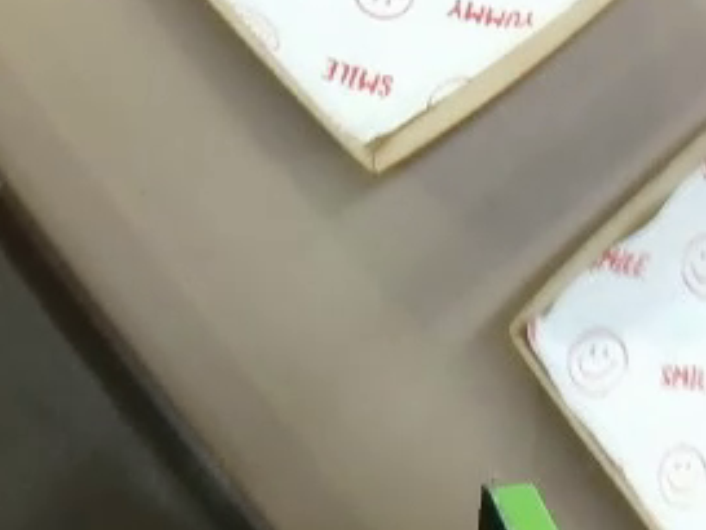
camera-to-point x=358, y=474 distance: 25.9 cm
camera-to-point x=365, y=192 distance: 26.4 cm
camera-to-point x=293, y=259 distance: 26.3 cm
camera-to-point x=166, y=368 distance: 26.0 cm
